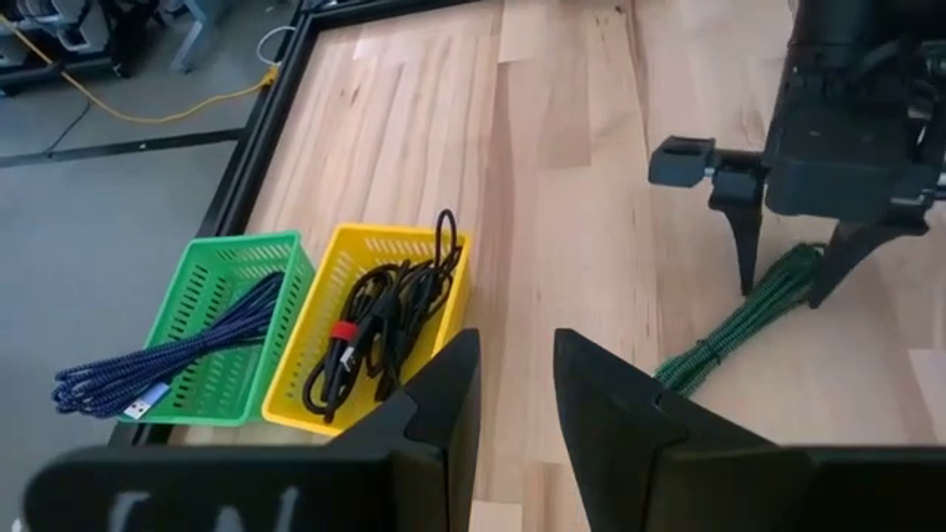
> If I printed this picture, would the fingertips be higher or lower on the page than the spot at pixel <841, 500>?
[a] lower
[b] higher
[b]
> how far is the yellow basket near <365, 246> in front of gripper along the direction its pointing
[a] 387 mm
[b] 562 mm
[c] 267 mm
[c]
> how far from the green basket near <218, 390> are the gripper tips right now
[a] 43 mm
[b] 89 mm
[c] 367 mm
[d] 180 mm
[c]
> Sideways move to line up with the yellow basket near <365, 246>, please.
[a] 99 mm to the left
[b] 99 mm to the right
[a]
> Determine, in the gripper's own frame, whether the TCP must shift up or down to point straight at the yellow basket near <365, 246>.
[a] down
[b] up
[a]
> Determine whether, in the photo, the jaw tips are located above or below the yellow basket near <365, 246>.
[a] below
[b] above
[a]
